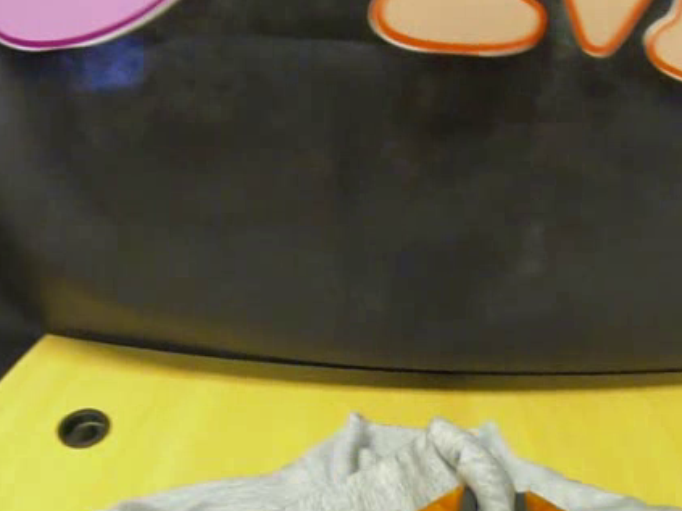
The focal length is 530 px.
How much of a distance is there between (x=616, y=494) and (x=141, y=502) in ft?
1.12

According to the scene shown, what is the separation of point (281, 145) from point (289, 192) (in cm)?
4.1

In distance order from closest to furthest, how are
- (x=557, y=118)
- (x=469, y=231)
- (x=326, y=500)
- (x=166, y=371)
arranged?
(x=326, y=500), (x=557, y=118), (x=469, y=231), (x=166, y=371)

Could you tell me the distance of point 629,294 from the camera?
0.39 m

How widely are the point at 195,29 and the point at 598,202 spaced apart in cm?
33.9

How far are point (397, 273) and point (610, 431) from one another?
24.1cm

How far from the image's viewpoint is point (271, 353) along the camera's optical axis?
1.529 ft

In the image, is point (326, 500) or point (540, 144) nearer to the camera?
point (326, 500)

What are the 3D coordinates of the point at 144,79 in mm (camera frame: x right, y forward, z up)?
(-157, 350, 144)

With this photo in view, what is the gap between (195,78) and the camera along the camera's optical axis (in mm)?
350

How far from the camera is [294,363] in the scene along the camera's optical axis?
1.602 feet

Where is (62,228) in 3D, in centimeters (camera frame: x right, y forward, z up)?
(-25.7, 41.7, 2.9)

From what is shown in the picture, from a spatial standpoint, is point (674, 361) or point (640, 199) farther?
point (674, 361)

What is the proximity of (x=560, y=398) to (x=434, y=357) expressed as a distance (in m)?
0.12

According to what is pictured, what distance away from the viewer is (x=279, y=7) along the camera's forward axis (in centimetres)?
32.3

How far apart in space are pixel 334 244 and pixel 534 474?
251mm

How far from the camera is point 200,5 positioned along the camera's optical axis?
32.2 cm

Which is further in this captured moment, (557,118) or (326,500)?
(557,118)

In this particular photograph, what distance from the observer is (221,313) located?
0.45m

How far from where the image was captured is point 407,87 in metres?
0.35

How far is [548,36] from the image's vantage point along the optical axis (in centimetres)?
31.3

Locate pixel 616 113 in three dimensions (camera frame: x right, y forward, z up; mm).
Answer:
(195, 326, 123)

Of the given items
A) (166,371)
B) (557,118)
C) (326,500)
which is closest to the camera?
(326,500)
